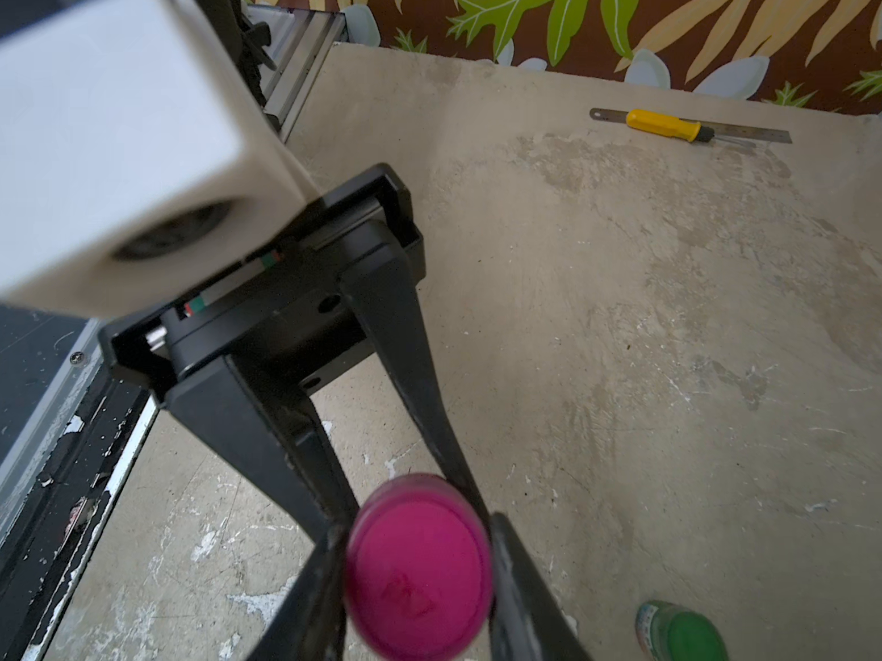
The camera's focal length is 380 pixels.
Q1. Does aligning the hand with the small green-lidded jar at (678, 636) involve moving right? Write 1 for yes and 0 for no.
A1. 1

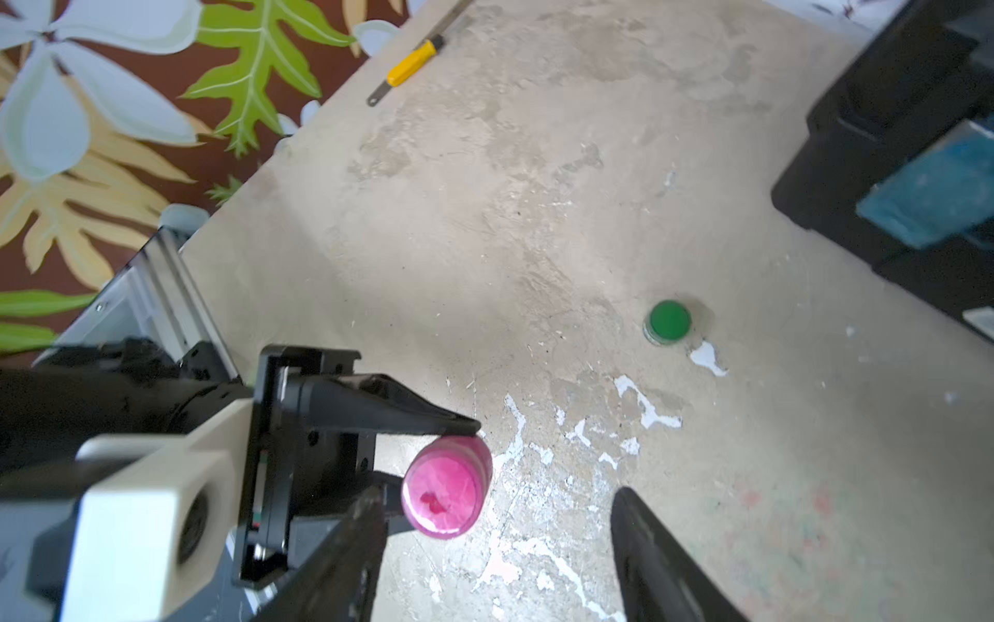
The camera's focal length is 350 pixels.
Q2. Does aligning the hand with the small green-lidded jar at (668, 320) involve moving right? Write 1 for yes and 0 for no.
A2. 1

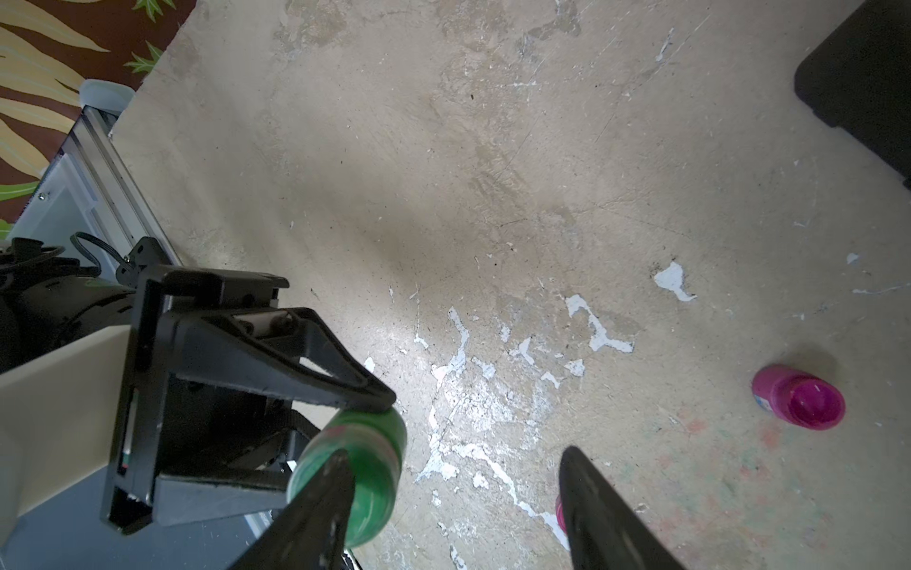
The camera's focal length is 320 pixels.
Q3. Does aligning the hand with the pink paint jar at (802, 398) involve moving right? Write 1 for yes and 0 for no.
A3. 1

